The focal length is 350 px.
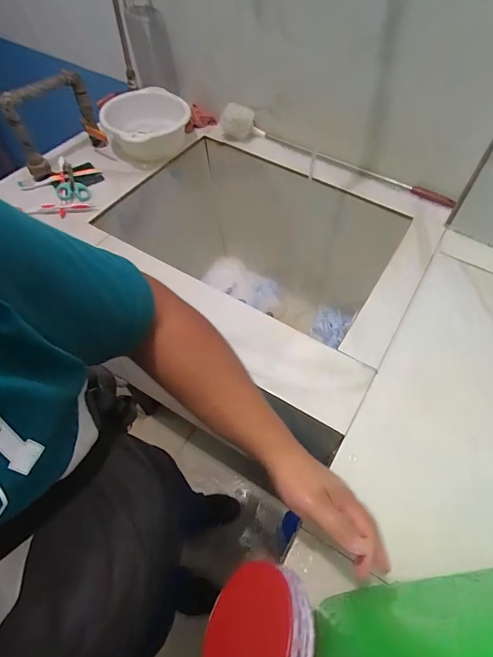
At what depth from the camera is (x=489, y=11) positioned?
2.147 ft

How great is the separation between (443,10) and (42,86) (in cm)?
80.0

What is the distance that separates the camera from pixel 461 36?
27.54 inches

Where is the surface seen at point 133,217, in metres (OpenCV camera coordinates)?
(-0.332, -0.329, 1.100)

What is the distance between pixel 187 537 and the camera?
1217 millimetres

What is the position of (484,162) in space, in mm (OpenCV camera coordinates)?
(442, -307, 637)

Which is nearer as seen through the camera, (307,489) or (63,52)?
(307,489)

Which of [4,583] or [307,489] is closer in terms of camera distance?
[4,583]

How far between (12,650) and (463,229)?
2.969 ft

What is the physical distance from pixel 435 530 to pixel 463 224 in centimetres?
59.8

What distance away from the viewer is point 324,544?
1.435 ft

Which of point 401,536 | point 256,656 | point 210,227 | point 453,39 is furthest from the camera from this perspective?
point 210,227

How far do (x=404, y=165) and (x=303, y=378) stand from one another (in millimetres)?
787

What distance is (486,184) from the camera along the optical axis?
0.66 meters

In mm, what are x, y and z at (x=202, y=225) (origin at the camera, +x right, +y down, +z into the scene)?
(-132, -319, 1133)

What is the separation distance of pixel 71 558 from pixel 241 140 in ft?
3.07

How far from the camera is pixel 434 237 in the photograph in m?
0.73

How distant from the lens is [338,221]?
1.06 m

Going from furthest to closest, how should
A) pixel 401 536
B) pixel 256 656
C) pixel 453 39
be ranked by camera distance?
pixel 453 39 → pixel 401 536 → pixel 256 656

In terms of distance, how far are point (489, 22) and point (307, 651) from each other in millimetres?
1030

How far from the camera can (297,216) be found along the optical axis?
1.07 metres

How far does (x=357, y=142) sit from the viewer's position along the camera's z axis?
961 mm

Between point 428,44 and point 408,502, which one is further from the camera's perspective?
point 428,44
